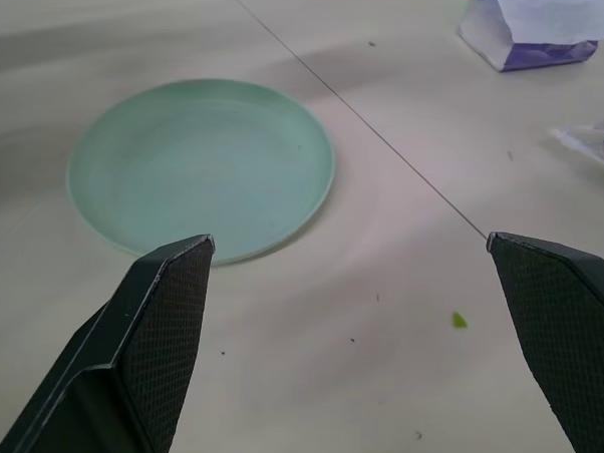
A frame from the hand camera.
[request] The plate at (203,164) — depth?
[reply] 318mm
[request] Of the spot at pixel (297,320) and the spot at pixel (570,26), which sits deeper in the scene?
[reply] the spot at pixel (570,26)
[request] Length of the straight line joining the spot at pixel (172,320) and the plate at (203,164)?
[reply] 259mm
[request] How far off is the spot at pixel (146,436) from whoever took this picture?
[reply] 65mm
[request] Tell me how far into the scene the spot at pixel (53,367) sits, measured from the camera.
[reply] 58mm
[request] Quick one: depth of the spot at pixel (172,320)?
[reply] 74mm
